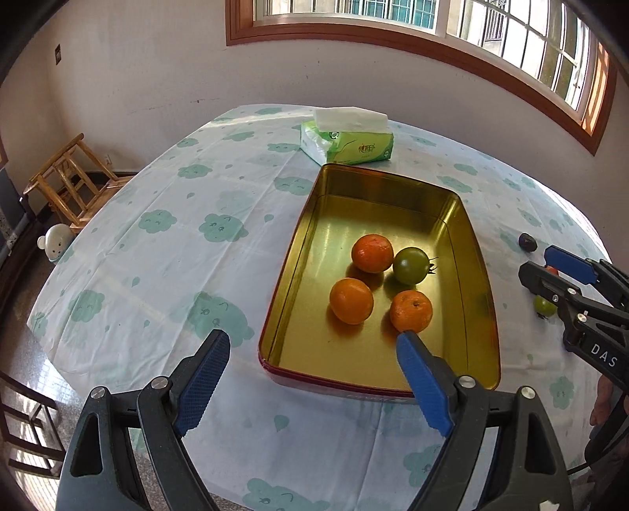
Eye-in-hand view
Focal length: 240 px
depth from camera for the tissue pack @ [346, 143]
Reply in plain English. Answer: From the lens, the tissue pack @ [346, 143] is about 32.6 centimetres away.
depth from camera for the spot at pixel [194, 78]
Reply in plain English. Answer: From the lens, the spot at pixel [194, 78] is about 73.2 centimetres away.
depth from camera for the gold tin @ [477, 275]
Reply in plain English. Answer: From the lens, the gold tin @ [477, 275] is about 19.4 centimetres away.
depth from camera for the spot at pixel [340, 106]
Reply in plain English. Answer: From the lens, the spot at pixel [340, 106] is about 72.8 centimetres away.
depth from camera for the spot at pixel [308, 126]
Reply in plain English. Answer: From the lens, the spot at pixel [308, 126] is about 34.4 centimetres away.
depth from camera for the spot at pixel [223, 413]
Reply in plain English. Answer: From the lens, the spot at pixel [223, 413] is about 15.2 centimetres away.
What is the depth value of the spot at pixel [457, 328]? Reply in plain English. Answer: From the look of it, the spot at pixel [457, 328] is 20.1 centimetres from the camera.
